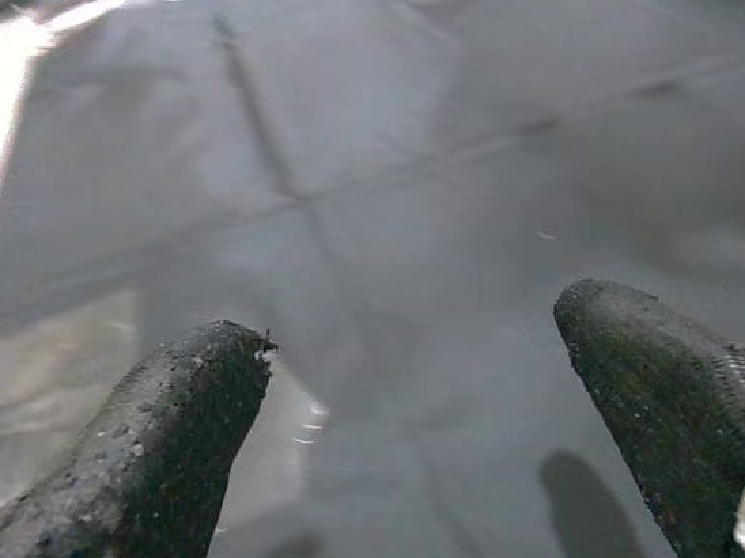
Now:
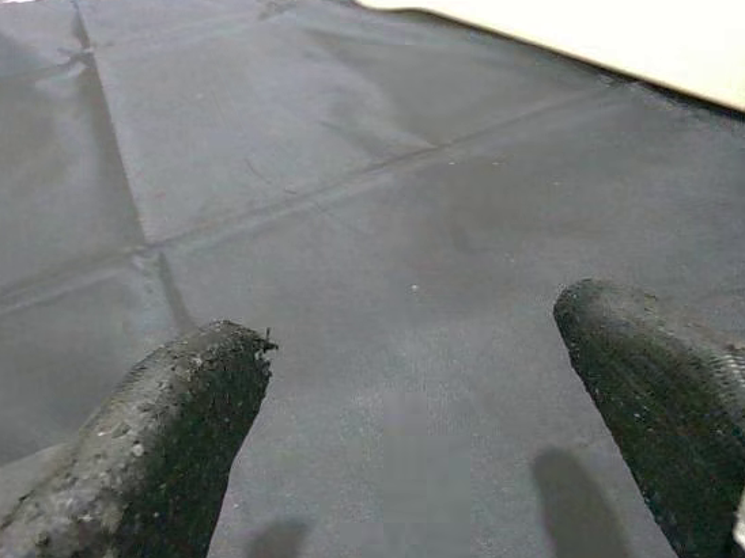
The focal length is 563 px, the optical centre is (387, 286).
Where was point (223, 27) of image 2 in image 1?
[352, 16]
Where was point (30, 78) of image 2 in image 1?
[184, 65]
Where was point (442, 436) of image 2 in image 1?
hidden
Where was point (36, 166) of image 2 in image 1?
[195, 138]
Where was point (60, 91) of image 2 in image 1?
[210, 76]
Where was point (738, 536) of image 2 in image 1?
on the gripper
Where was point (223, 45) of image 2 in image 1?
[353, 32]
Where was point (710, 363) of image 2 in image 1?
on the gripper
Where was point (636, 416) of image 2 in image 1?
on the gripper
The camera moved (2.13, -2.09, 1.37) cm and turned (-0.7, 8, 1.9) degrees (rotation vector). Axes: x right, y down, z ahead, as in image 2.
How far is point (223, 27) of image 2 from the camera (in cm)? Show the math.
In image 1: (352, 16)
Lens distortion: small
Without the rotation = (352, 16) rotated by (0.7, -8, -1.9) degrees = (262, 5)
Disparity in x = 262 − 223 = 39 px
Pixels from centre = 262 − 387 = -125 px
Depth = (focal length × move right − pixels from centre × move ahead) ÷ disparity = (563 × 2.13 − (-125) × 1.37) ÷ 39 = (1199.19 − (-171.25)) ÷ 39 = 1370.44 ÷ 39 = 35.1 cm
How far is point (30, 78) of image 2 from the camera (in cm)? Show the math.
In image 1: (184, 65)
Lens distortion: small
Without the rotation = (184, 65) rotated by (0.7, -8, -1.9) degrees = (80, 51)
Disparity in x = 80 − 30 = 50 px
Pixels from centre = 80 − 387 = -307 px
Depth = (focal length × move right − pixels from centre × move ahead) ÷ disparity = (563 × 2.13 − (-307) × 1.37) ÷ 50 = (1199.19 − (-420.59)) ÷ 50 = 1619.78 ÷ 50 = 32.4 cm
